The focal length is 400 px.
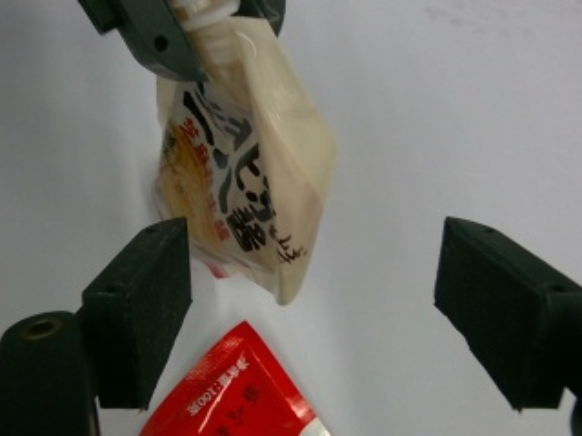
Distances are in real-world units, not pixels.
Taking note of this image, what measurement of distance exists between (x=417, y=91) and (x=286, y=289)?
0.242m

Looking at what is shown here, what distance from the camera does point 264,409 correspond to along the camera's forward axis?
7.98 inches

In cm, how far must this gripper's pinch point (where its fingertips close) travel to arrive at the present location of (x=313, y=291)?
13.2

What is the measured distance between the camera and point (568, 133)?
324 millimetres

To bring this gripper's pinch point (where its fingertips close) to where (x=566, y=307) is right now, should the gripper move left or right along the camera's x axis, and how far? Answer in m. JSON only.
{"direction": "right", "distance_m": 0.039}

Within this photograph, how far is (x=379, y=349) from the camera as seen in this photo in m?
0.239

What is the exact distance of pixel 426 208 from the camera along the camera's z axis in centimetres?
27.4

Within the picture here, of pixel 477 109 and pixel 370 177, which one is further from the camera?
pixel 477 109

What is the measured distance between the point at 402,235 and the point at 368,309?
5.6 cm

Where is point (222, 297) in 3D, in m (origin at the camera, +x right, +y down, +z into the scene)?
(-0.039, 0.045, 0.225)

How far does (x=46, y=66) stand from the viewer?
237 millimetres

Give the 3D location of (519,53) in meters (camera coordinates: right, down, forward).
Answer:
(0.192, -0.139, 0.335)

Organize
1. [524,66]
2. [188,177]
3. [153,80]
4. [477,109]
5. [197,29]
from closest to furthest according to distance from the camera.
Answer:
1. [197,29]
2. [188,177]
3. [153,80]
4. [477,109]
5. [524,66]

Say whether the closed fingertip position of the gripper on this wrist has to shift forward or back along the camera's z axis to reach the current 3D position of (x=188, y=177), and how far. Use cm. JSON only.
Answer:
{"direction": "forward", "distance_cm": 3.6}

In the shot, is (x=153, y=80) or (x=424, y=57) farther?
(x=424, y=57)

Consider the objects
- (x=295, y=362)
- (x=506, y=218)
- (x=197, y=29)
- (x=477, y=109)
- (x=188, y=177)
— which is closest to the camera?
(x=197, y=29)

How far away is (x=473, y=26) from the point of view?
1.088 ft

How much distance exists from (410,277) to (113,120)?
0.689 feet

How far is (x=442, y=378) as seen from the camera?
244 millimetres

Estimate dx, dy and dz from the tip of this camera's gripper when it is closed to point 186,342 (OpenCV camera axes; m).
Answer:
(-0.063, 0.062, 0.102)

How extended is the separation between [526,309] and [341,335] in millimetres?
176

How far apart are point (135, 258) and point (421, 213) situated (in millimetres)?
229

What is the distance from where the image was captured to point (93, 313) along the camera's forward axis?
0.064 metres

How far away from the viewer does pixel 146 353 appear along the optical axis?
0.071 metres

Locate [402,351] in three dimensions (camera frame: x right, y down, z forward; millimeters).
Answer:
(68, 82, 242)

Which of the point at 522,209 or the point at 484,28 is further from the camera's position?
the point at 484,28

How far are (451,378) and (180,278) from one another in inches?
8.49
